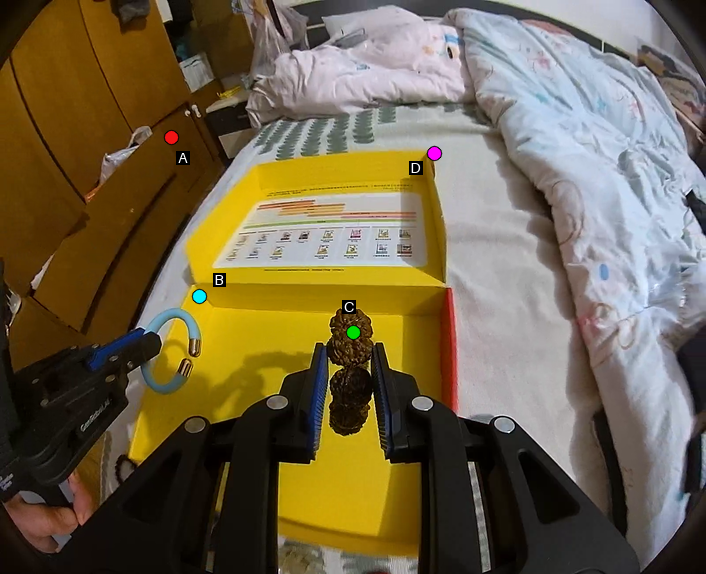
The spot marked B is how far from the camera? roughly 34.3 centimetres
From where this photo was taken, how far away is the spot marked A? roughly 103.1 centimetres
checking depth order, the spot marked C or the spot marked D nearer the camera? the spot marked C
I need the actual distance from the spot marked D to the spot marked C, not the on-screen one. roughly 49.8 centimetres
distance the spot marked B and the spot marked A roughly 124.3 centimetres
